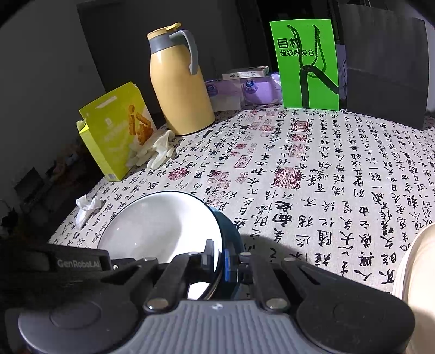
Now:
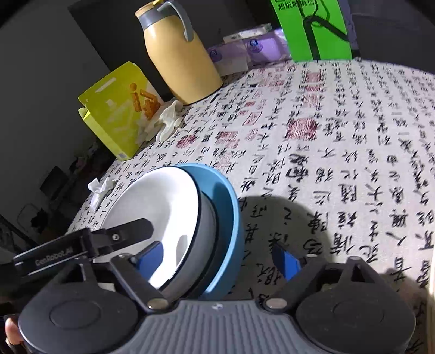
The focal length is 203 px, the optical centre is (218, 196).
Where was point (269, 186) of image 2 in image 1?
[257, 228]
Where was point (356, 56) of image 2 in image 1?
[342, 107]
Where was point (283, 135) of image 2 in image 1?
[271, 182]
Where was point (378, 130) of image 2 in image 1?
[354, 183]
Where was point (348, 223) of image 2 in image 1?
[324, 263]
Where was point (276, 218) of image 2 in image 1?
[263, 256]
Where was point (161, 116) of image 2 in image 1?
[155, 145]
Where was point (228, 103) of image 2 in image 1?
[220, 142]
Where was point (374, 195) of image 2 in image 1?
[346, 240]
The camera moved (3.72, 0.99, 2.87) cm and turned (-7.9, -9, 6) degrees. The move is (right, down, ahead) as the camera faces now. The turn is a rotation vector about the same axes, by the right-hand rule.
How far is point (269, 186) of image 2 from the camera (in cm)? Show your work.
In image 1: (257, 228)
Lens distortion: small
Without the rotation = (257, 228) rotated by (7.9, 9, -6) degrees = (293, 194)
Parallax in x = 293 − 269 = 24 px
Pixels from centre = 293 − 218 = 75 px
Depth = (focal length × move right − pixels from centre × move ahead) ÷ parallax = (203 × 3.72 − 75 × 2.87) ÷ 24 = (755.16 − 215.25) ÷ 24 = 539.91 ÷ 24 = 22.5 cm
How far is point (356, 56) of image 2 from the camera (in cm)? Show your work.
In image 1: (342, 107)
Lens distortion: too large to triangulate
Depth by eye ≈ 35.1 cm
